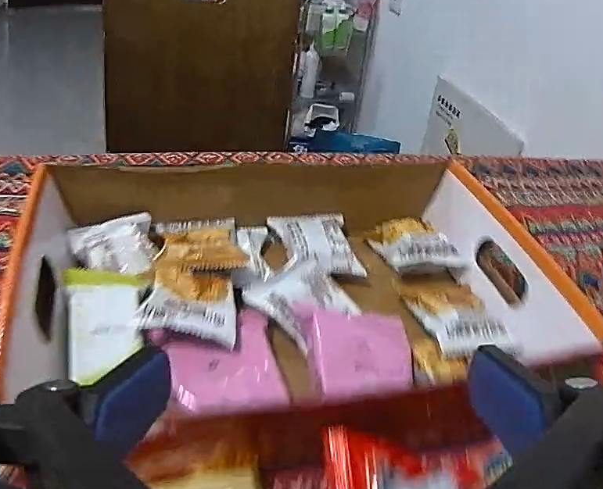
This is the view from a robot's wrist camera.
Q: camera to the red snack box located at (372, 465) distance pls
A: 251 mm
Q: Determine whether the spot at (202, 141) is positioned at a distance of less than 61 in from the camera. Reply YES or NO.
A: YES
